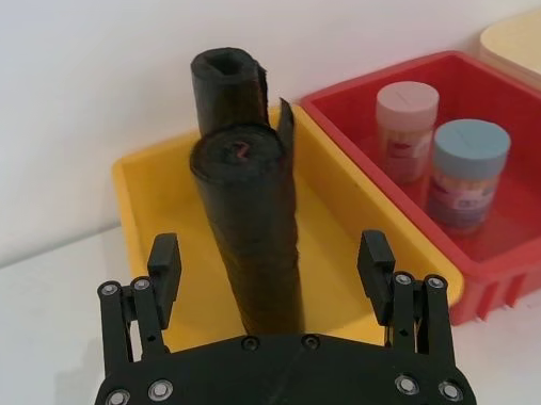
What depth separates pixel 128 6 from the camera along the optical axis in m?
0.302

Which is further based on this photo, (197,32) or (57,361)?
(197,32)

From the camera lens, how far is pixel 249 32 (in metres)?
0.352

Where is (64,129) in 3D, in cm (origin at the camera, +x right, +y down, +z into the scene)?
(-16.3, -5.8, 32.7)

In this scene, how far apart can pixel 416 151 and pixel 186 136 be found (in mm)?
203

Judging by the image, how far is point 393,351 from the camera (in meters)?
0.120

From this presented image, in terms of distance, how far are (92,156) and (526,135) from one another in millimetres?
377

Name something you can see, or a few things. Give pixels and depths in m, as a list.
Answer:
- garbage bag (257, 231): 0.196 m

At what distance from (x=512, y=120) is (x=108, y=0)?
0.353 meters

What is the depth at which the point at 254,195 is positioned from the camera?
0.595ft

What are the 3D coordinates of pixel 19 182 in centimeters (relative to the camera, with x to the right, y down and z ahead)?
(-20.4, -1.6, 33.4)

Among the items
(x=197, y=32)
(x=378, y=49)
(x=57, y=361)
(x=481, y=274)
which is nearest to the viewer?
(x=481, y=274)

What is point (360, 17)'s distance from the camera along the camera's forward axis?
389 millimetres

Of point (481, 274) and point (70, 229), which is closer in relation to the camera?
point (481, 274)

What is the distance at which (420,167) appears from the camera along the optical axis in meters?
0.386

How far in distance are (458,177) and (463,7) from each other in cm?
22.8

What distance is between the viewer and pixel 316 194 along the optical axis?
401 millimetres

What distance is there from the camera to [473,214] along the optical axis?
1.069 ft
